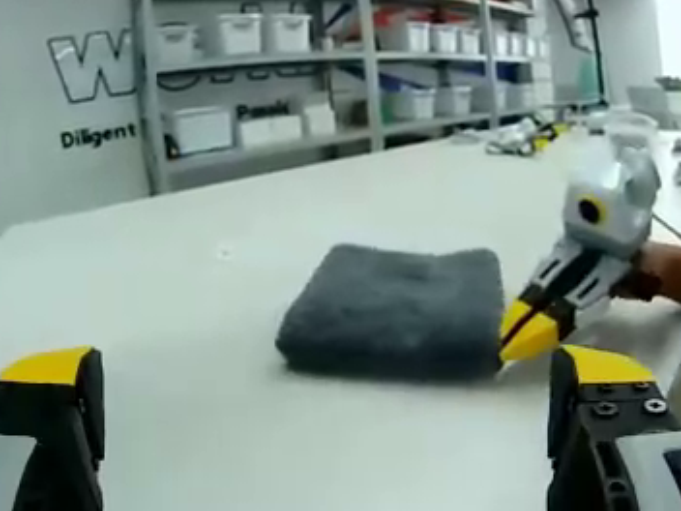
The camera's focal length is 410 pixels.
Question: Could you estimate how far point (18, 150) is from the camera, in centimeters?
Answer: 205.0

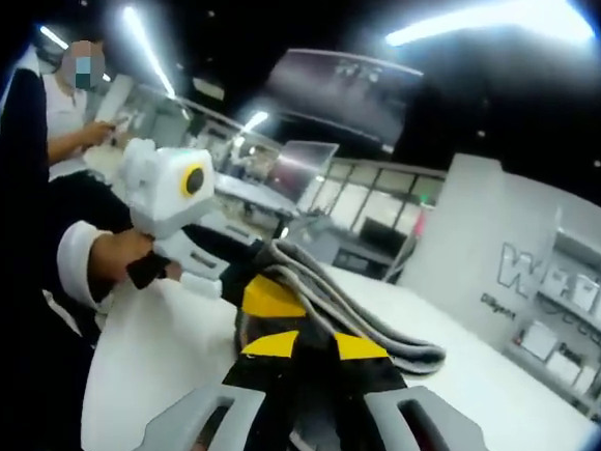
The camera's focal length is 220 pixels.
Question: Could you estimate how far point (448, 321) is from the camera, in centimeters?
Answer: 75.6

